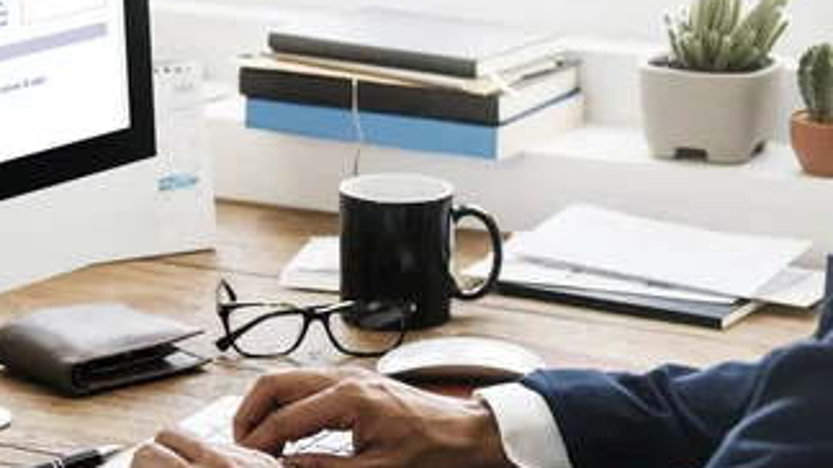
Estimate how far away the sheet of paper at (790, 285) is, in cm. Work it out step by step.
Opposite edges: (761, 291), (821, 298)
Physical size ≈ 5.4 cm
Size in pixels = sqrt((821 - 761)^2 + (298 - 291)^2) = 60 px
Focal length ≈ 2260 px
Depth = focal length * physical size / size in pixels = 2260 * 5.4 / 60 = 203.4 cm
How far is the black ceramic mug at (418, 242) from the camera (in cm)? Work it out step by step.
Opposite edges: (339, 252), (502, 252)
Physical size ≈ 13.9 cm
Size in pixels = 502 - 339 = 163 px
Depth = focal length * physical size / size in pixels = 2260 * 13.9 / 163 = 192.7 cm
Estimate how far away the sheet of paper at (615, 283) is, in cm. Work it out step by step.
Opposite edges: (465, 271), (736, 299)
Physical size ≈ 24.3 cm
Size in pixels = sqrt((736 - 465)^2 + (299 - 271)^2) = 272 px
Depth = focal length * physical size / size in pixels = 2260 * 24.3 / 272 = 201.9 cm
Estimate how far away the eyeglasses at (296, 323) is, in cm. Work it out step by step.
Opposite edges: (214, 306), (407, 335)
Physical size ≈ 16.4 cm
Size in pixels = sqrt((407 - 214)^2 + (335 - 306)^2) = 195 px
Depth = focal length * physical size / size in pixels = 2260 * 16.4 / 195 = 190.1 cm
